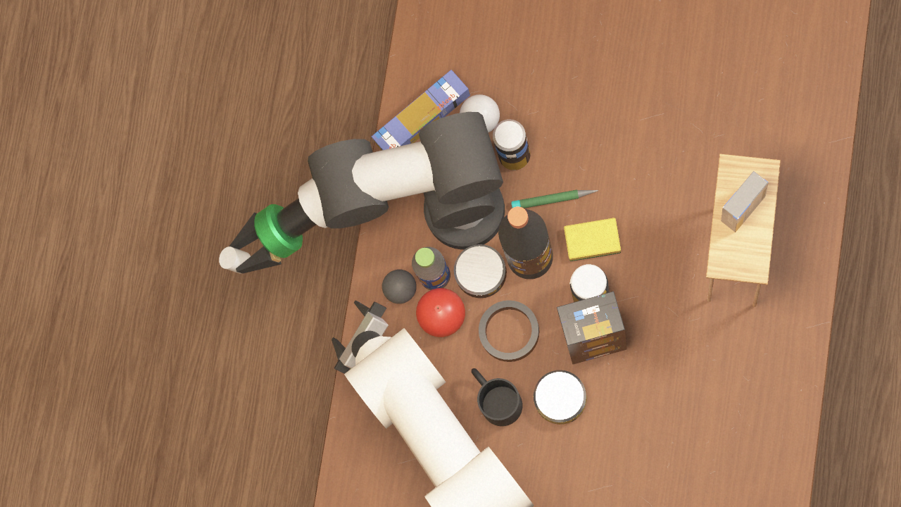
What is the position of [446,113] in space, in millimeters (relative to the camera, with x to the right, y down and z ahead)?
(-6, -234, 3465)

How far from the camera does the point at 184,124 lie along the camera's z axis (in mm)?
4219

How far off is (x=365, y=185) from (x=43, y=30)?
1.388 meters

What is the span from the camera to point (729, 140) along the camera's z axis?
341.6 centimetres

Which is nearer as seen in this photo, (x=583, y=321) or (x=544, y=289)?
(x=583, y=321)

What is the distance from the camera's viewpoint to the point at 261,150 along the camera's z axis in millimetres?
4191

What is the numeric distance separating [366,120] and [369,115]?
0.014 m

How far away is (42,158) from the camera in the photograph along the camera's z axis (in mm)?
4234

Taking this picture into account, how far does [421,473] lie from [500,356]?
229mm

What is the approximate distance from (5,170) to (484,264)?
4.287 ft

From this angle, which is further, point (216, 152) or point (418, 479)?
point (216, 152)

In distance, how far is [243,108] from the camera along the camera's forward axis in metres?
4.213

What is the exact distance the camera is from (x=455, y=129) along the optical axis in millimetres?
3079

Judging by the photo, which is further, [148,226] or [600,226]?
[148,226]

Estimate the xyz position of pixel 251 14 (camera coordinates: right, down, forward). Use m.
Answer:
(-0.409, -0.492, 4.253)

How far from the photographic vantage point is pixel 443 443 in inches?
112.74

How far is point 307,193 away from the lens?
10.520 ft
